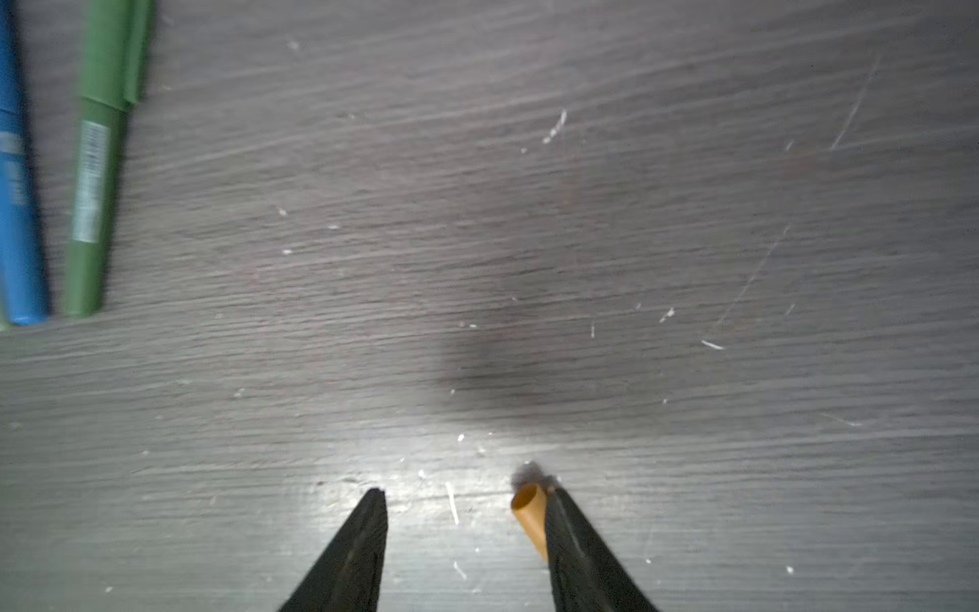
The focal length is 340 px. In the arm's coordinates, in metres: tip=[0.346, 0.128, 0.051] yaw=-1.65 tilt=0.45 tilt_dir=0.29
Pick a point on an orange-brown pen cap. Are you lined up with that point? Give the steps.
Orange-brown pen cap: pixel (529, 513)
Spot straight below the gripper: (480, 443)
Gap right in the image ≈ 0.018 m
Gap up in the image ≈ -0.018 m
Image right, in the arm's axes = (cos(yaw), sin(yaw)) = (cos(-1.65), sin(-1.65)) = (-0.079, -0.997)
Image up, in the arm's axes = (-sin(yaw), cos(yaw)) = (0.997, -0.079)
Move = gap right × image right + gap up × image up = 0.018 × (-0.079, -0.997) + (-0.018) × (0.997, -0.079) = (-0.019, -0.017) m
Target = tip + move = (0.346, 0.128) + (-0.019, -0.017) = (0.327, 0.111) m
Length of the move = √((-0.019)² + (-0.017)²) = 0.025 m
Lined up (within 0.02 m)? 0.025 ≥ 0.02, so no
